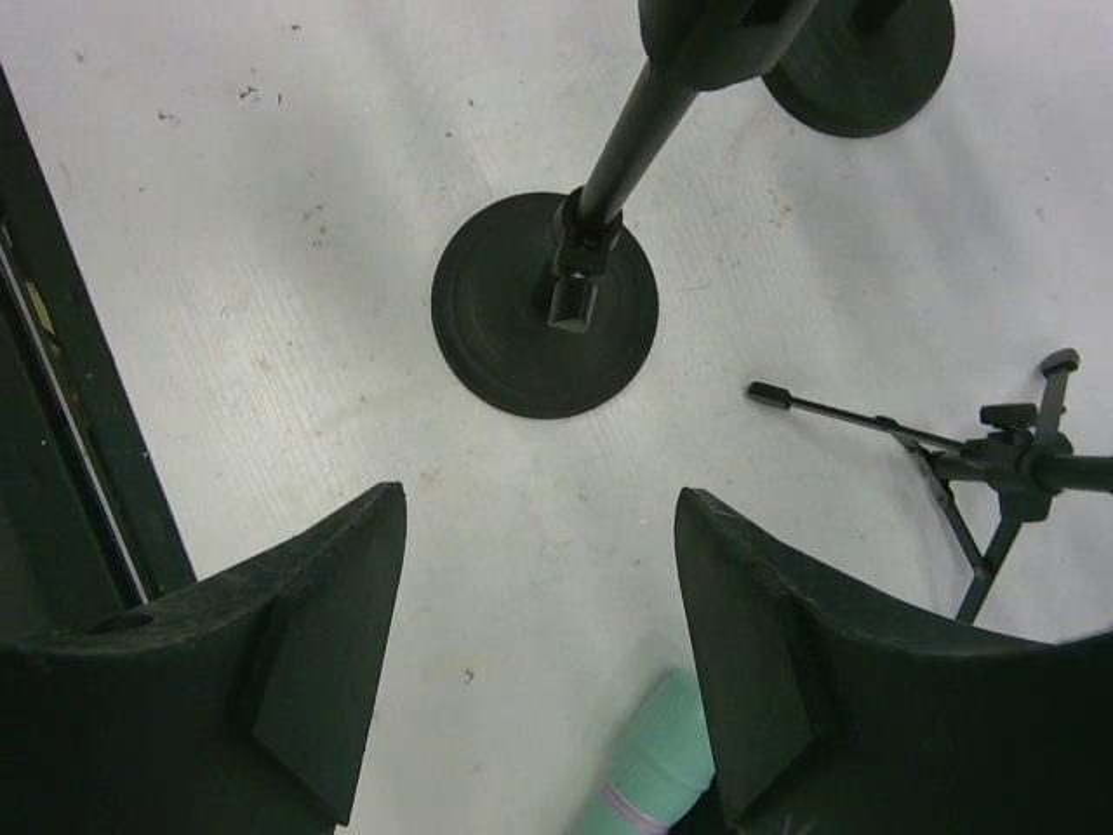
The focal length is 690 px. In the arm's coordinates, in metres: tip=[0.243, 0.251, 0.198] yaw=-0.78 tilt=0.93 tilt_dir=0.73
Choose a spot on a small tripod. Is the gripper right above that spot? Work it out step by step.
Small tripod: at (1026, 460)
Spot straight below the gripper: (512, 473)
Offset right in the image ≈ 0.211 m
Offset up in the image ≈ 0.008 m
Image right, in the arm's axes = (cos(yaw), sin(yaw)) = (cos(-0.78), sin(-0.78)) = (0.711, -0.703)
Image up, in the arm's axes = (-sin(yaw), cos(yaw)) = (0.703, 0.711)
Move = offset right * image right + offset up * image up = 0.211 * (0.711, -0.703) + 0.008 * (0.703, 0.711) = (0.156, -0.143) m
Goal = tip + move = (0.243, 0.251) + (0.156, -0.143) = (0.399, 0.108) m
Length of the move = sqrt(0.156^2 + (-0.143)^2) = 0.212 m
Lined up (within 0.02 m)? 0.212 >= 0.02, so no
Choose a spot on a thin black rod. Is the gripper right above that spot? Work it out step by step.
Thin black rod: at (658, 103)
Spot straight below the gripper: (512, 473)
Offset right in the image ≈ 0.023 m
Offset up in the image ≈ 0.080 m
Image right, in the arm's axes = (cos(yaw), sin(yaw)) = (cos(-0.78), sin(-0.78)) = (0.711, -0.703)
Image up, in the arm's axes = (-sin(yaw), cos(yaw)) = (0.703, 0.711)
Move = offset right * image right + offset up * image up = 0.023 * (0.711, -0.703) + 0.080 * (0.703, 0.711) = (0.073, 0.041) m
Goal = tip + move = (0.243, 0.251) + (0.073, 0.041) = (0.316, 0.292) m
Length of the move = sqrt(0.073^2 + 0.041^2) = 0.084 m
Lined up (within 0.02 m)? 0.084 >= 0.02, so no
